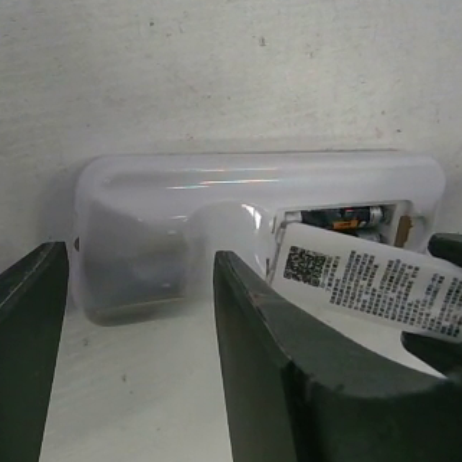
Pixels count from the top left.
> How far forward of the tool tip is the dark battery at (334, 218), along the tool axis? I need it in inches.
roughly 1.0 inches
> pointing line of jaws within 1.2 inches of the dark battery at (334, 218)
no
